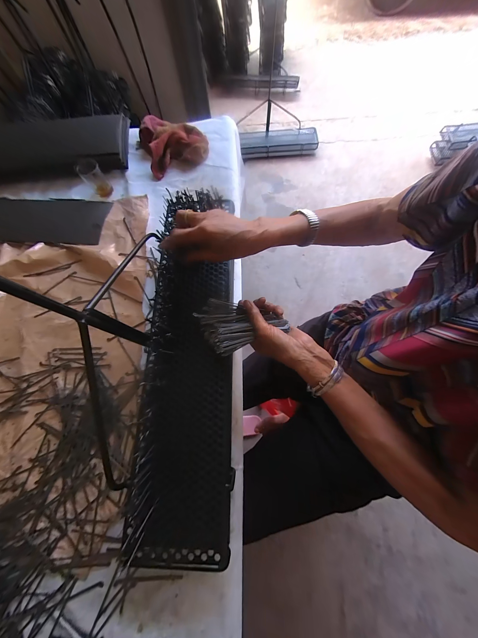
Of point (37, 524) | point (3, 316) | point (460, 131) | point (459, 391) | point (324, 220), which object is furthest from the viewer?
point (460, 131)

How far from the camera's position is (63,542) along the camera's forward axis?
0.372 meters

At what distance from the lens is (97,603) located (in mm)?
352

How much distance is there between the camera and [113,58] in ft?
3.289

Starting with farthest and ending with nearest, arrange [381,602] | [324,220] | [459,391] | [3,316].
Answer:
[381,602] → [3,316] → [324,220] → [459,391]

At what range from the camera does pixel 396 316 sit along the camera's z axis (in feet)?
0.937

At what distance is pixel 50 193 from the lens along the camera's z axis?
0.604 metres

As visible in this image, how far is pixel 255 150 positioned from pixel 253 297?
3.623ft

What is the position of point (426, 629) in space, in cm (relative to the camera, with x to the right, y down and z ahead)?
(63.4, 104.6, 79.0)

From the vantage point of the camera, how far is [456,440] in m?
0.241

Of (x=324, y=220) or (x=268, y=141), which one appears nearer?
(x=324, y=220)

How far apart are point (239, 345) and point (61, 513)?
0.431 meters

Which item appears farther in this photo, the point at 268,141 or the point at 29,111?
the point at 268,141

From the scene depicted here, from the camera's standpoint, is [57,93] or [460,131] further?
[460,131]

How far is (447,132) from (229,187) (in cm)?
165.0

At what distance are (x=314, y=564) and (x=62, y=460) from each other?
39.47 inches

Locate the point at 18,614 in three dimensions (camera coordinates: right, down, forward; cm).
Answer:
(-34.0, 45.3, 34.5)

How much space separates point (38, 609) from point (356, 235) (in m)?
0.783

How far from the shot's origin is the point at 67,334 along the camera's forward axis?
483mm

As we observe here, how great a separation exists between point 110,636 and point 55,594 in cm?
10.8

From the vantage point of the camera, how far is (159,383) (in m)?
0.453

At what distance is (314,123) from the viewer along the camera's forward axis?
173.2 centimetres

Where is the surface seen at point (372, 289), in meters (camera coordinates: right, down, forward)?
(0.695, -0.160, 1.143)
